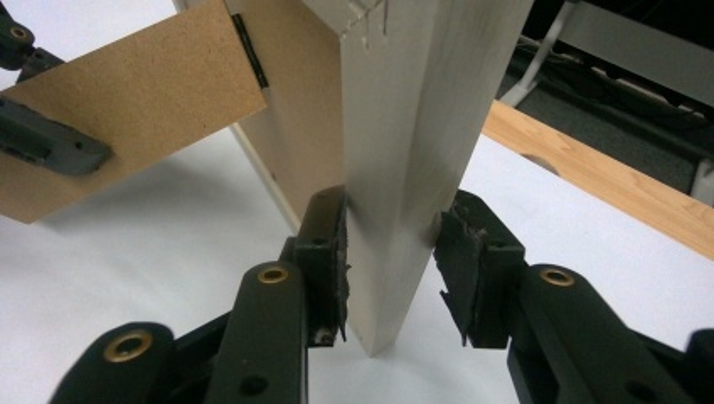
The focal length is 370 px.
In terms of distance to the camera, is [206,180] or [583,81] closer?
[206,180]

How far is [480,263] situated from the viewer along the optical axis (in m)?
0.075

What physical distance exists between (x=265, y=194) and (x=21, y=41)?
0.146 meters

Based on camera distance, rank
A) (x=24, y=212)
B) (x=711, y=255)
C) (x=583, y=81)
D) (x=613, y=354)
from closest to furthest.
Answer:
(x=613, y=354)
(x=24, y=212)
(x=711, y=255)
(x=583, y=81)

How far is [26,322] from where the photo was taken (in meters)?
0.188

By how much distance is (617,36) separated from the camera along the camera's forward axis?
131.7 centimetres

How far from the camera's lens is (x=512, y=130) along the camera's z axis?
0.387 meters

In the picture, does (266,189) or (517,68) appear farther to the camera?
(517,68)

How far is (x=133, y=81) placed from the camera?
16.6cm

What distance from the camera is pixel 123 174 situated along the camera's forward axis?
0.182 meters

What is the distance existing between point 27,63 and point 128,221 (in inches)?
3.96

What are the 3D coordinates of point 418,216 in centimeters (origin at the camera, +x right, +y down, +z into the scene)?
(1.4, 0.3, 8.4)

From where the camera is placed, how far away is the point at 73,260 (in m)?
0.211

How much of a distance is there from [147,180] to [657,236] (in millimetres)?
393

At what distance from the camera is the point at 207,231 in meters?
0.236

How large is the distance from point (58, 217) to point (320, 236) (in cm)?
23.5

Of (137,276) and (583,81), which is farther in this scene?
(583,81)

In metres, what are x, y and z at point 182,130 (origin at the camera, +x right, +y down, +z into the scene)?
(-0.086, -0.035, 0.180)

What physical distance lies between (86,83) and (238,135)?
12.7 centimetres

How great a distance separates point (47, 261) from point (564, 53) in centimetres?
195.8

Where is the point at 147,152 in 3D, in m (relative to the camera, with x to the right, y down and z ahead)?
(-0.104, -0.024, 0.181)

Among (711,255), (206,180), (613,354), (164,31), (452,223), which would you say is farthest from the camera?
(711,255)

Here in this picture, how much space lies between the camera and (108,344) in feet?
0.179
